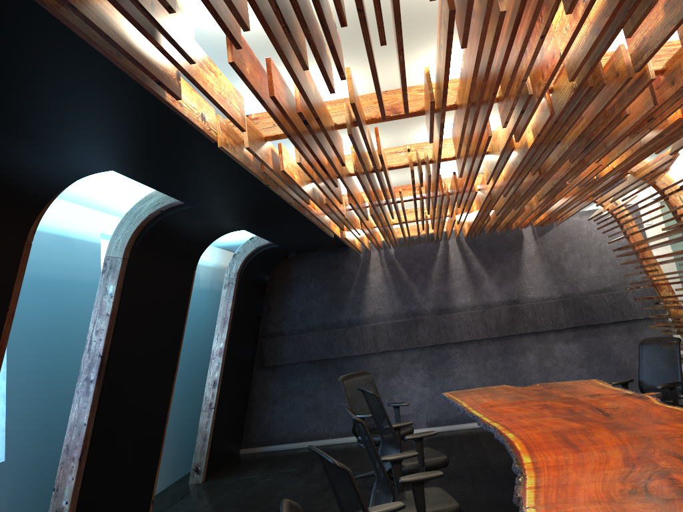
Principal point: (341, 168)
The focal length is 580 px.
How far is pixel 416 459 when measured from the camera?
17.0ft

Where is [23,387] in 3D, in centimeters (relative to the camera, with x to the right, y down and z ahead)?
(-298, 204, 547)

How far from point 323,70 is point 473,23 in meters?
0.70

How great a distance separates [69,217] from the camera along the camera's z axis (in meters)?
6.65

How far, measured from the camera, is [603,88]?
3630mm

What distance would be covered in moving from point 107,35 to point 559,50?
2.00m

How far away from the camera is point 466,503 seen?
5.67m

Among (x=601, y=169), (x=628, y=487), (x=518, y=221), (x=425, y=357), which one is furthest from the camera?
(x=425, y=357)

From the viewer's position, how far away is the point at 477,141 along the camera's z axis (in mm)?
4098

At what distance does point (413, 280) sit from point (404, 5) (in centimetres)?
697

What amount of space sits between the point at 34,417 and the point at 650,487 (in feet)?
17.1

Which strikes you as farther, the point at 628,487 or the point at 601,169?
the point at 601,169

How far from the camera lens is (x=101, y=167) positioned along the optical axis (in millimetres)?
3925

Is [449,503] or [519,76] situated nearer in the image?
[519,76]

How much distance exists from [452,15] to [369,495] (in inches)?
228

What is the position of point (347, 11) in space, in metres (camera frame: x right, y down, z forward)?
(0.04, -0.91, 3.40)

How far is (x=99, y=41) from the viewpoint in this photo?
2.15 meters

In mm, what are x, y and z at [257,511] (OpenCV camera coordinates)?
(-900, 3688, 6292)

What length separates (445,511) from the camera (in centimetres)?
381

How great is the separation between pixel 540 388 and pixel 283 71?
16.2 feet

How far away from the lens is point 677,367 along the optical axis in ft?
19.9

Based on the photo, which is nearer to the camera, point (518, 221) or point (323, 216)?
point (323, 216)

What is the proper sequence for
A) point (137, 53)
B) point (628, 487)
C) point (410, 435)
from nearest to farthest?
1. point (137, 53)
2. point (628, 487)
3. point (410, 435)
